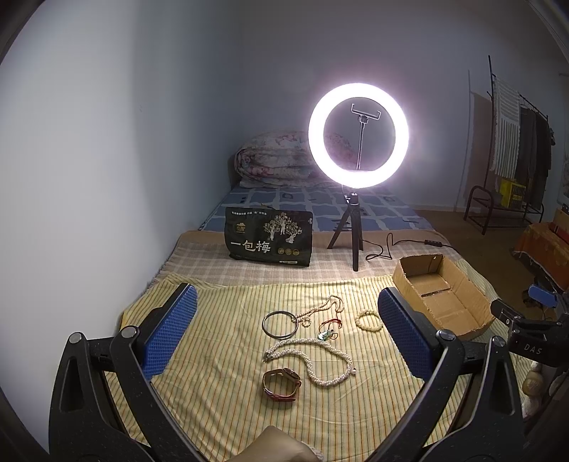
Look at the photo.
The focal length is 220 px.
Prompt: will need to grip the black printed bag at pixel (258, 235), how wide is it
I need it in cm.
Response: 14.2 centimeters

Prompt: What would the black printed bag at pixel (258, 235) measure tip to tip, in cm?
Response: 23.6 centimeters

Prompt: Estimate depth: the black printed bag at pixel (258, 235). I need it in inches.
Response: 22.6 inches

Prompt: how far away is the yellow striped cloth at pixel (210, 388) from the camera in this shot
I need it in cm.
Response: 26.2 centimeters

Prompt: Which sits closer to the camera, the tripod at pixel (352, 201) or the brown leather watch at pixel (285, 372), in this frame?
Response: the brown leather watch

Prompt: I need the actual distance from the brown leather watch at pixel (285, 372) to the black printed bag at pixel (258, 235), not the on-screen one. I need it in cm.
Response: 35.9 centimeters

